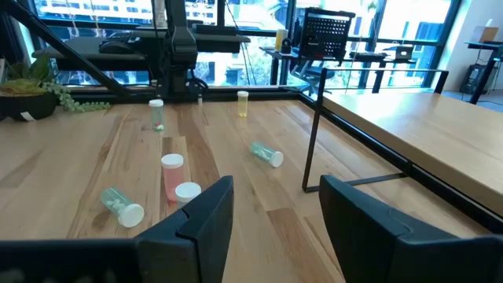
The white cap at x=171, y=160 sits 0.235 m from the gripper's fingertips.
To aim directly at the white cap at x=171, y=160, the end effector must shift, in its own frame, down.
